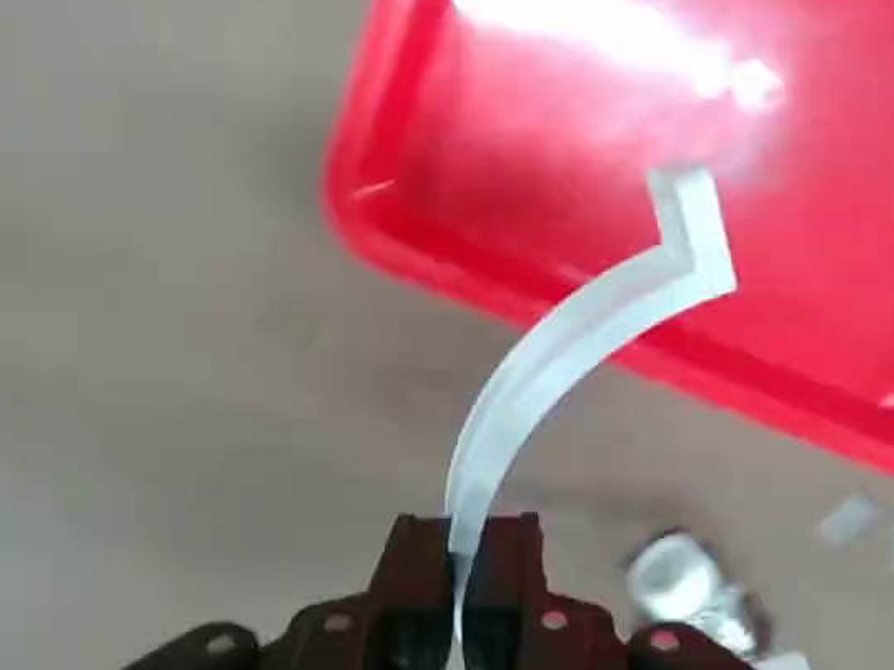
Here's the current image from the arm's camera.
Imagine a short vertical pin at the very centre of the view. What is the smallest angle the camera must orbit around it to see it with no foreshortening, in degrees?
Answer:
Around 69°
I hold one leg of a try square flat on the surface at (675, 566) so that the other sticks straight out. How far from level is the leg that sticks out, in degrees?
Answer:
Around 11°
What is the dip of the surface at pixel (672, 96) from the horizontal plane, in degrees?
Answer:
Around 1°
